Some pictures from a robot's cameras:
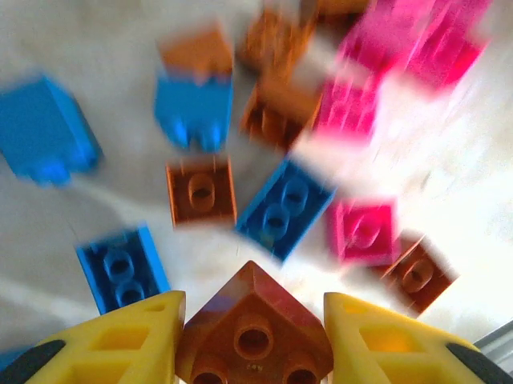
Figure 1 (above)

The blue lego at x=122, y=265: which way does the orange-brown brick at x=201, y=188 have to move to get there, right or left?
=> Left.
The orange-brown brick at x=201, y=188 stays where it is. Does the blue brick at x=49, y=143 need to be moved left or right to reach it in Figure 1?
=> Right.
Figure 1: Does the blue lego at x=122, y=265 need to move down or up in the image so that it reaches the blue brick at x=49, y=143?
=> Up.
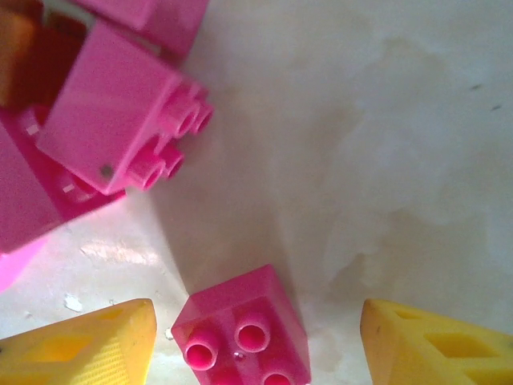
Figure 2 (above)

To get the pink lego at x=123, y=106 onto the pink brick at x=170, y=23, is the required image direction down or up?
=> Up.
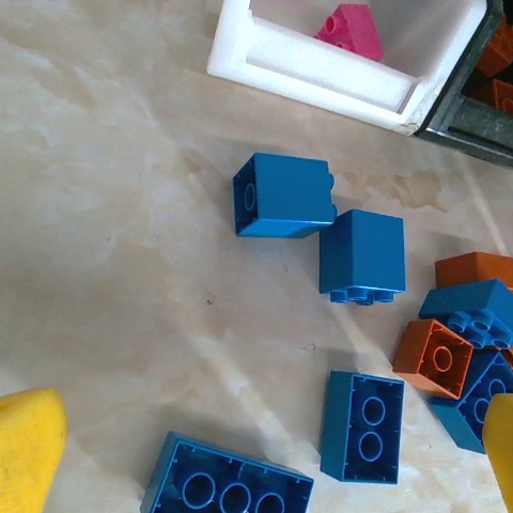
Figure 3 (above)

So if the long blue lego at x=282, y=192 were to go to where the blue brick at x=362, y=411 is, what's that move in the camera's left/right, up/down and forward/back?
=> 1.5 inches right, 4.0 inches down and 0.3 inches forward.
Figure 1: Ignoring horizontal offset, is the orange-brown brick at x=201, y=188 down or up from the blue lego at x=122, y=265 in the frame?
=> Up.
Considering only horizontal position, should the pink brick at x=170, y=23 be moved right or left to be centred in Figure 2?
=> Right.
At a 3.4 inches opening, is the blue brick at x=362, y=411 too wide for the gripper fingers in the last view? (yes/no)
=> No.
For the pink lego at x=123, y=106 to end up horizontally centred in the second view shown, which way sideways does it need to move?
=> Right.
